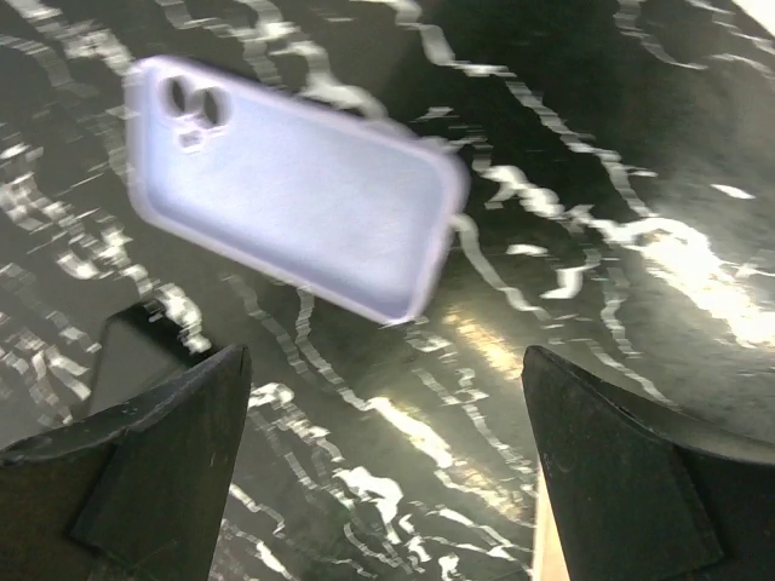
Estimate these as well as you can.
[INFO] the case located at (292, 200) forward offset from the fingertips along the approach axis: 8.8 cm.
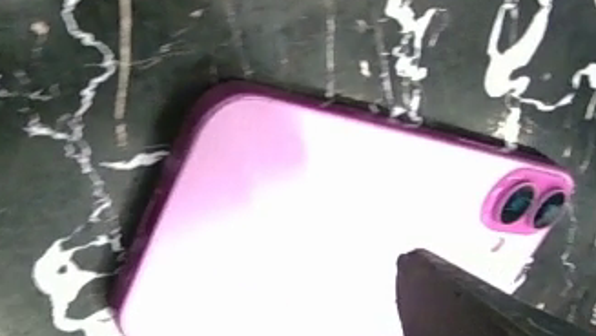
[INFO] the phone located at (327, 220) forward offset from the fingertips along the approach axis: 2.7 cm.
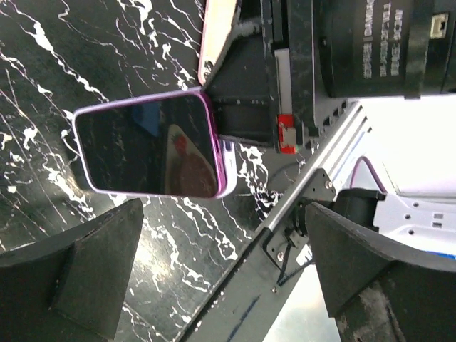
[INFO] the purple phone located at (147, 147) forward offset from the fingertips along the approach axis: 6.3 cm.
